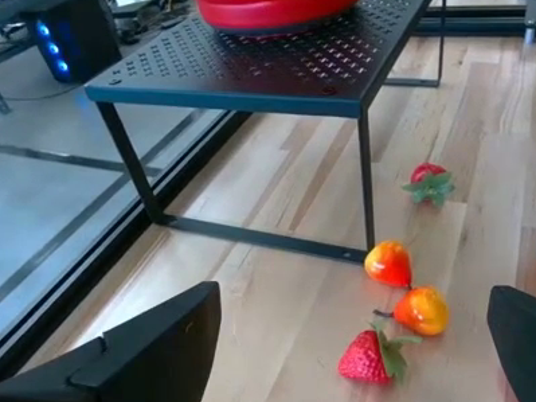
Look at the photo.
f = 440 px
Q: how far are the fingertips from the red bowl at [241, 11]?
29.2 centimeters
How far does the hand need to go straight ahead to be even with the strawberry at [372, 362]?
11.6 centimeters
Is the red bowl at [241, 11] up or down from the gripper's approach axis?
up
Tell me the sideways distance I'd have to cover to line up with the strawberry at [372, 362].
right: 2.0 centimeters
